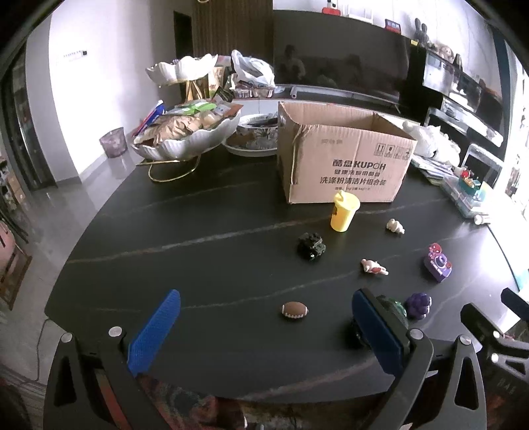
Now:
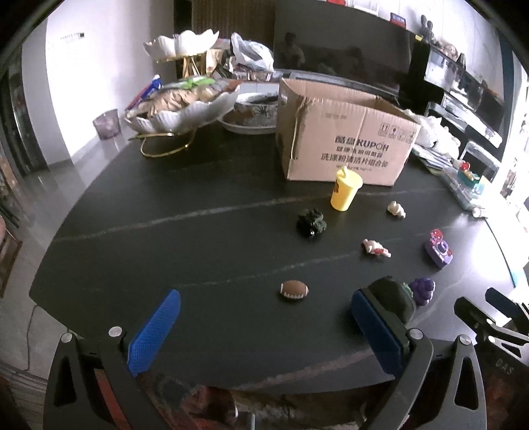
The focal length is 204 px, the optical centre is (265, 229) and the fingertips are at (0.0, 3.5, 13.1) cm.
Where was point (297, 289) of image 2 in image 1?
[298, 309]
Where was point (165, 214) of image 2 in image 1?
[175, 240]
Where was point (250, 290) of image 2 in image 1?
[254, 311]
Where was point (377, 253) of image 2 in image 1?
[375, 272]
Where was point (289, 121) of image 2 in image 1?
[288, 147]
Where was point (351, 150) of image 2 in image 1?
[349, 172]
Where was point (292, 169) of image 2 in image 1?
[293, 194]
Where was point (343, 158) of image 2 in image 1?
[342, 180]
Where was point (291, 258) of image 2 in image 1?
[292, 280]
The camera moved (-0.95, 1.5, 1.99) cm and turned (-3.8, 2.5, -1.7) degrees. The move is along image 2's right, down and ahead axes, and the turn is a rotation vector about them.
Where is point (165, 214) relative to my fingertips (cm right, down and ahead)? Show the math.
Match in image 1: (175, 240)
Lens distortion: too large to triangulate
Depth ≈ 28.2 cm
Right of the camera ≈ -15.0 cm
Down from the camera ≈ -2.3 cm
From the fingertips = (right, down, depth) − fingertips = (-15.0, -2.3, 28.2) − (0.0, 3.5, 13.1) = (-15.0, -5.8, 15.1) cm
Would closing now pinch that exact spot? no
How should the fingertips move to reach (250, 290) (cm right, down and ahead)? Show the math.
Match in image 1: (254, 311)
Lens distortion: small
Corrected for the turn = (254, 311) rotated by (3.8, -2.5, 1.7) degrees = (243, 295)
Disparity in x = 243 − 250 = -7 px, too small to triangulate
Depth ≈ 21.7 cm
Right of the camera = (x − centre x) × depth / focal length = (250 − 265) × 21.7 / 204 = -1.6 cm
Down from the camera = (y − centre y) × depth / focal length = (290 − 229) × 21.7 / 204 = 6.5 cm
From the fingertips = (right, down, depth) − fingertips = (-1.6, 6.5, 21.7) − (0.0, 3.5, 13.1) = (-1.6, 3.0, 8.6) cm
Would closing now pinch that exact spot? no
